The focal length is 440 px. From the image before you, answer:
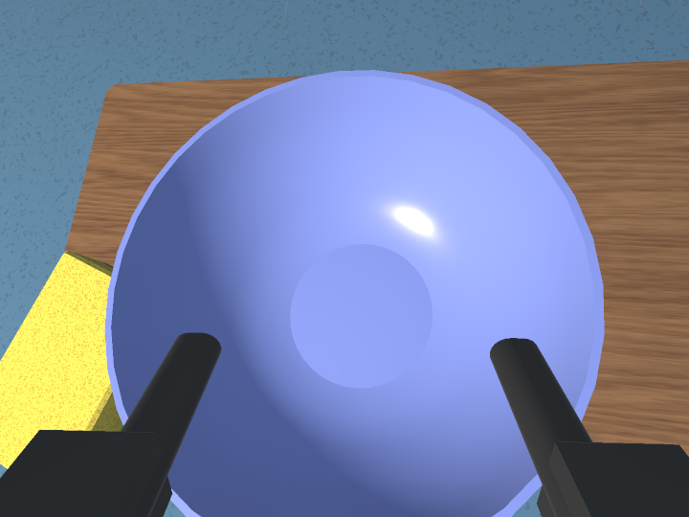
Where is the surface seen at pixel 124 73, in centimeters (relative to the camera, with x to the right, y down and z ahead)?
(-15.9, -13.4, 31.8)

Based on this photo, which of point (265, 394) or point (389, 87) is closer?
point (389, 87)

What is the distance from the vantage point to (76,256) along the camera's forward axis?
0.248m

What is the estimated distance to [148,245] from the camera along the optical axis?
0.201 meters

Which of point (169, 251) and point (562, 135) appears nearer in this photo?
point (169, 251)

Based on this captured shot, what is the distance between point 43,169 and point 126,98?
7.7 cm

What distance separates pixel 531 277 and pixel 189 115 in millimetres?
238

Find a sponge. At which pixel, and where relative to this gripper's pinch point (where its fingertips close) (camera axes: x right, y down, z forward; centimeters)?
(59, 360), offset (-15.2, 2.9, 10.8)

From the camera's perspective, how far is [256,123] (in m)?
0.207

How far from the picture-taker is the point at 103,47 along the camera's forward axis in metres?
0.329

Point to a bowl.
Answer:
(356, 300)

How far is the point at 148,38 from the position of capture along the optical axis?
32.2 centimetres

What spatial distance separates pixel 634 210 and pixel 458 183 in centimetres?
9.6

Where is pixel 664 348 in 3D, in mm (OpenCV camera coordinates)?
(151, 42, 207)

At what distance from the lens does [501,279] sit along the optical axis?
0.205 metres

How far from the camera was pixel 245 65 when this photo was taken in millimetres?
299

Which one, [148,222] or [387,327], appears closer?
[148,222]

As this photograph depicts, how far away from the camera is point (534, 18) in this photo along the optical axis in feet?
0.870

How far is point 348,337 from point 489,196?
0.329 ft
